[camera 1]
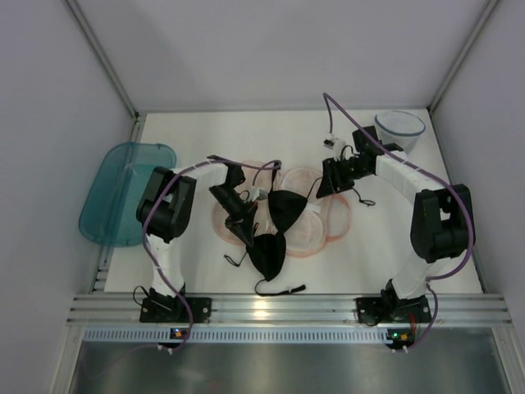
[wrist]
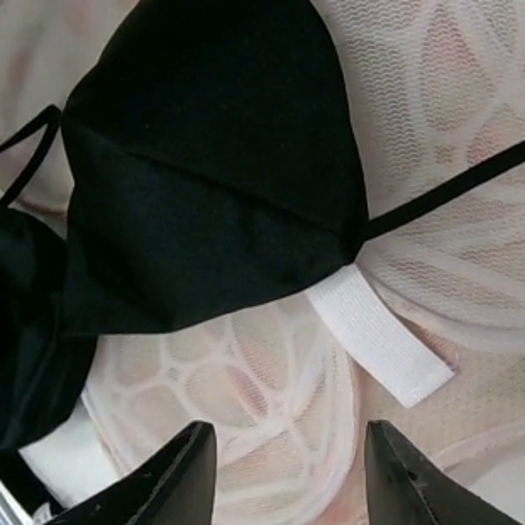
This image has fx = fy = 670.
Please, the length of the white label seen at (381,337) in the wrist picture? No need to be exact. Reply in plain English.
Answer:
The true length of the white label seen at (381,337) in the wrist picture, not its pixel size, is 0.05 m.
